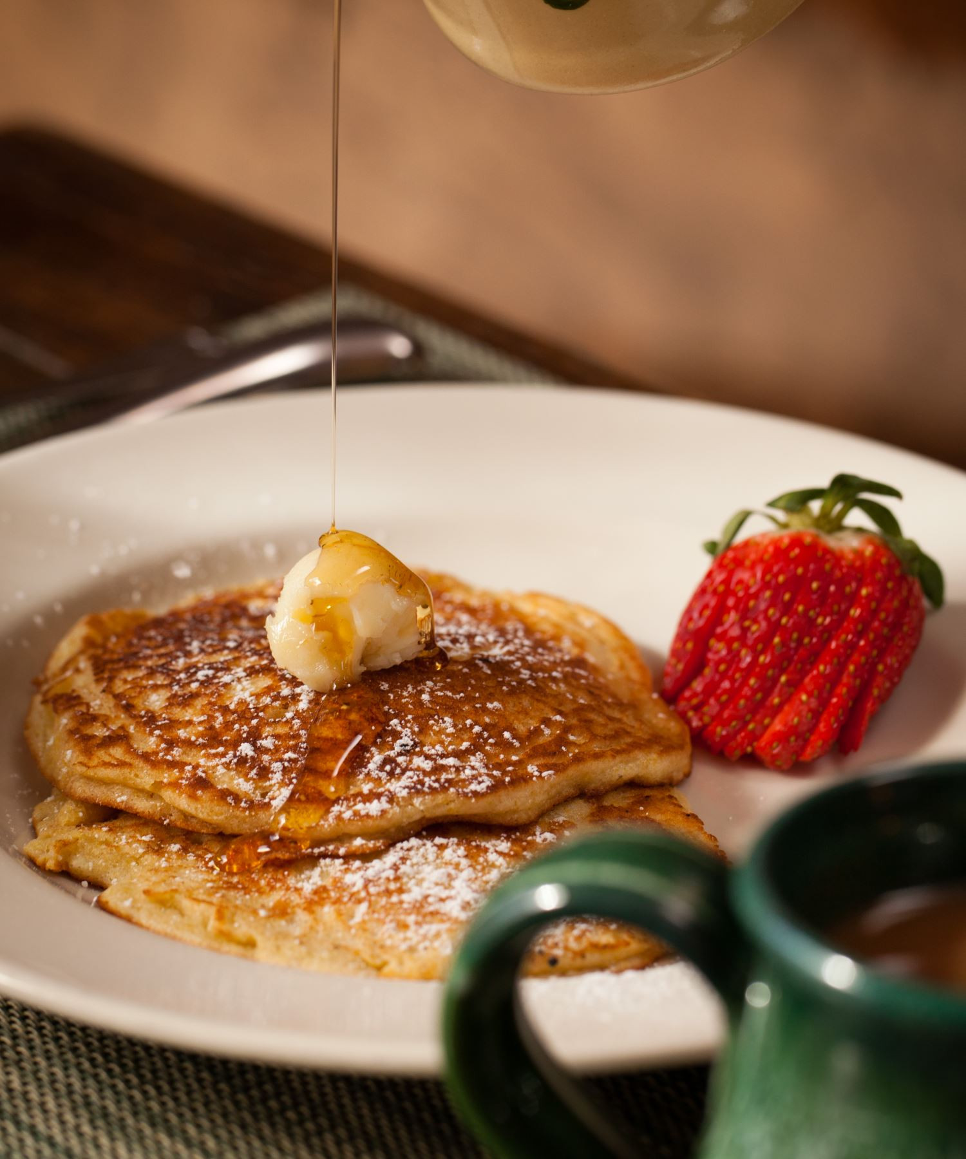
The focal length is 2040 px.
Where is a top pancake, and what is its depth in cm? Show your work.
Position in the image: (360, 738)
Opposite edges: (27, 724), (676, 720)
Apparent size = sqrt((676 - 27)**2 + (724 - 720)**2) = 649 px
Real size ~ 11.6 cm
Distance from the camera = focal length * real size / apparent size = 2040 * 11.6 / 649 = 36.5 cm
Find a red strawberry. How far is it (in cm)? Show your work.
Position in the image: (802, 626)
Opposite edges: (709, 747), (901, 496)
Apparent size = sqrt((901 - 709)**2 + (747 - 496)**2) = 316 px
Real size ~ 6.0 cm
Distance from the camera = focal length * real size / apparent size = 2040 * 6.0 / 316 = 38.7 cm
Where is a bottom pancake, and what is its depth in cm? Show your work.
Position in the image: (344, 889)
Opposite edges: (29, 857), (715, 847)
Apparent size = sqrt((715 - 29)**2 + (857 - 847)**2) = 686 px
Real size ~ 11.1 cm
Distance from the camera = focal length * real size / apparent size = 2040 * 11.1 / 686 = 33.0 cm
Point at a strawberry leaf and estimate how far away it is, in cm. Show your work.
Position in the image: (861, 487)
Opposite edges: (831, 482), (901, 492)
Apparent size = sqrt((901 - 831)**2 + (492 - 482)**2) = 71 px
Real size ~ 1.4 cm
Distance from the camera = focal length * real size / apparent size = 2040 * 1.4 / 71 = 40.2 cm
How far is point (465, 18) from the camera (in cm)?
33.0
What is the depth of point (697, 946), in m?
0.225
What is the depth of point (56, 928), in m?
0.314
